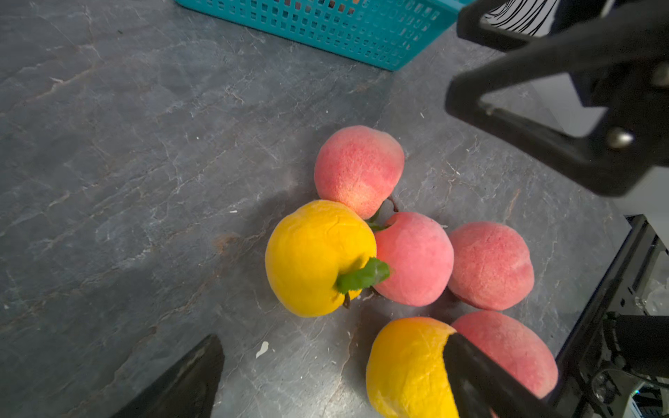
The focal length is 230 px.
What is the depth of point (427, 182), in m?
0.292
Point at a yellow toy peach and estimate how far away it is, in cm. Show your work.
Location: (321, 258)
Endpoints: (271, 288), (369, 227)
Span in the image = √((369 - 271)² + (288 - 227)²) = 115 px
True span ≈ 7.5 cm
Depth = focal length × true span / span in the image = 230 × 7.5 / 115 = 15.0 cm
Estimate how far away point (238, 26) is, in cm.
26.5
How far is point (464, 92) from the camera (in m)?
0.105
